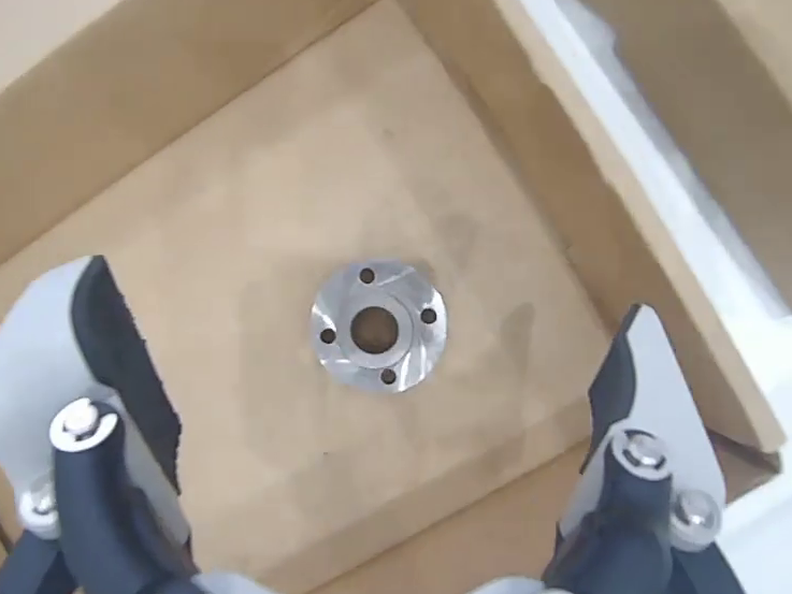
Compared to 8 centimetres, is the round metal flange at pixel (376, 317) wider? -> no
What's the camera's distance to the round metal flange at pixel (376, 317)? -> 198 millimetres
